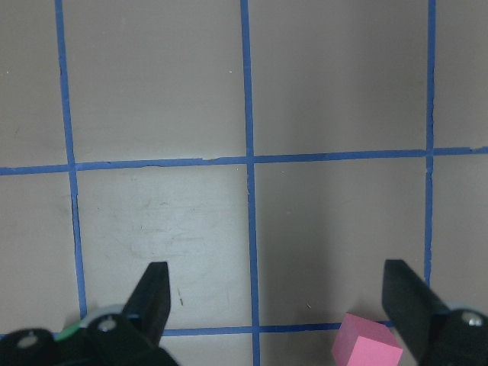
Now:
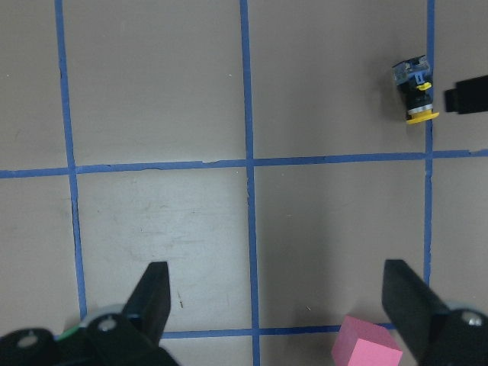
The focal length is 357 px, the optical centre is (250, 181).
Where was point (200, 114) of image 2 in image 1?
[201, 111]
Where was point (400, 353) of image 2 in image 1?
[400, 351]
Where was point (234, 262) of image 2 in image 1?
[234, 260]
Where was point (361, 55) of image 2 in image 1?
[361, 52]
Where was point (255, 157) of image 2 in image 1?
[255, 154]
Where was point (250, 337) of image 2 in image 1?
[250, 335]
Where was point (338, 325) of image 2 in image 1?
[339, 323]
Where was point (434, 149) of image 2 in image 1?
[435, 147]
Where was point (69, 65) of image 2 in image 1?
[69, 62]
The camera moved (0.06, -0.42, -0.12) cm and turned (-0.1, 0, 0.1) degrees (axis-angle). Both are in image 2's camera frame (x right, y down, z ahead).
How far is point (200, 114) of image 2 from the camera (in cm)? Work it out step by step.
Match in image 1: (201, 111)
Lens distortion: small
Without the rotation = (201, 111) rotated by (0.1, 0, -0.1) degrees = (201, 110)
Disparity in y = 110 - 114 = -4 px, too small to triangulate
Depth ≈ 46.8 cm
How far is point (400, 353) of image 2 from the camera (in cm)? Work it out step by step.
Match in image 1: (400, 351)
Lens distortion: small
Without the rotation = (400, 351) rotated by (0.1, 0, -0.1) degrees = (400, 350)
Disparity in y = 350 - 353 = -3 px, too small to triangulate
Depth ≈ 43.4 cm
